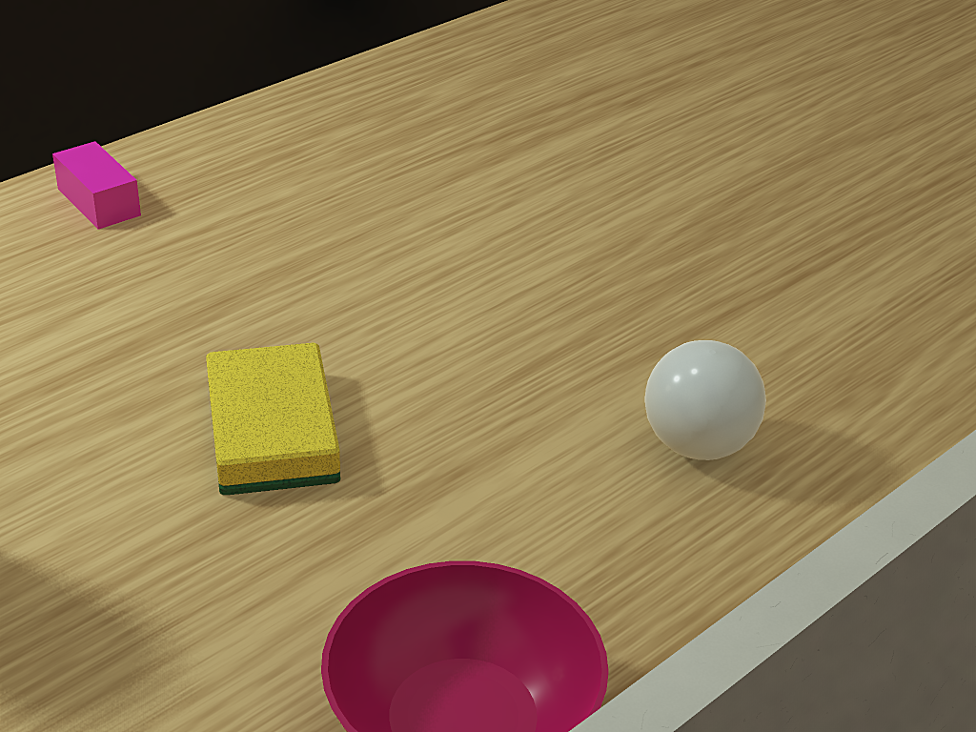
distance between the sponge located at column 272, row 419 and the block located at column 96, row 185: 11 inches
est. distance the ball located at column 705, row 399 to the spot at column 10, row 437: 15 inches
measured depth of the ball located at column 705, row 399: 33 inches
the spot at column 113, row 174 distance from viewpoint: 41 inches
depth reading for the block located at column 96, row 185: 41 inches
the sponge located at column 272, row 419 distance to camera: 34 inches
